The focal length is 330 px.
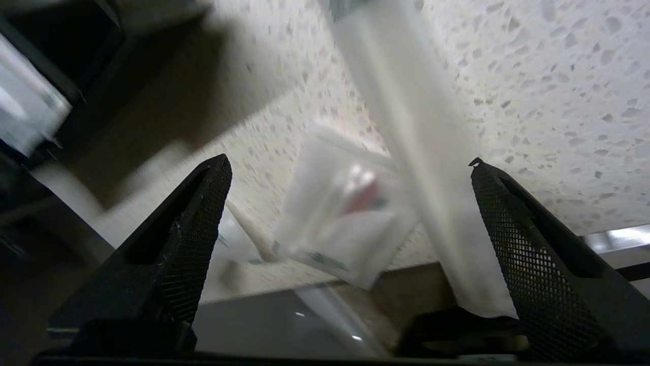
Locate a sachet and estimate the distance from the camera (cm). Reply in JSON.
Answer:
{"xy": [345, 213], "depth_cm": 18.0}

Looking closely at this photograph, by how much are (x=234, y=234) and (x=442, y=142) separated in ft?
0.480

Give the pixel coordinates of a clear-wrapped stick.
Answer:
(421, 152)

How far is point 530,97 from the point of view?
0.121 m

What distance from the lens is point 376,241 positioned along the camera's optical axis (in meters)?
0.187

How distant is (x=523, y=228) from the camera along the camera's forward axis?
9.2cm

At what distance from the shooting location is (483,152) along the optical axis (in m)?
0.138

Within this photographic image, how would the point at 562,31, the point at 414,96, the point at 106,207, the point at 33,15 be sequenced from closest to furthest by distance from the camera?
the point at 562,31 → the point at 414,96 → the point at 33,15 → the point at 106,207

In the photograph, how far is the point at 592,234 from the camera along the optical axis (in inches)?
5.72

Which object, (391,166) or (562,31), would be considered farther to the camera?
(391,166)

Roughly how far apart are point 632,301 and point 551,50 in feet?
0.266

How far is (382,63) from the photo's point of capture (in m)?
0.134

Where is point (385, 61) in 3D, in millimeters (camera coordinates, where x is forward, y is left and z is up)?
(133, -24, 49)

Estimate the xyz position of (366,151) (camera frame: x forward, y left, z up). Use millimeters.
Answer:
(157, -20, 16)

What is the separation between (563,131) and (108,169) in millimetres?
283

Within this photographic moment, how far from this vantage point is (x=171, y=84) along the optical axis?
180mm

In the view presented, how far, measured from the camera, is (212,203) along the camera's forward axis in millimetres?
110

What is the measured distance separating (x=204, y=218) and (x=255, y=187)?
100 mm

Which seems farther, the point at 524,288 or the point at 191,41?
the point at 191,41
